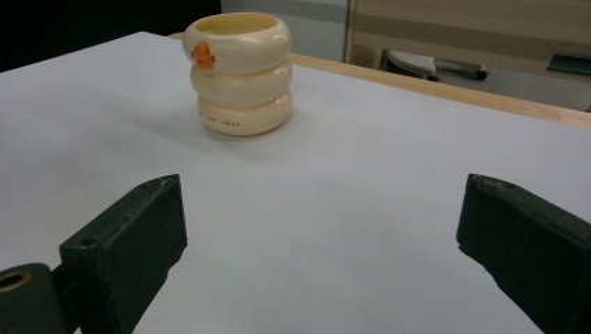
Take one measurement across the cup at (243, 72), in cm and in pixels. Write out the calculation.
Physical size ≈ 9.7 cm
Opposite edges: (189, 75), (291, 71)
Apparent size = √((291 - 189)² + (75 - 71)²) = 102 px
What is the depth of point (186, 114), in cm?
34.9
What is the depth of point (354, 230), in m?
0.220
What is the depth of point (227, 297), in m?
0.181
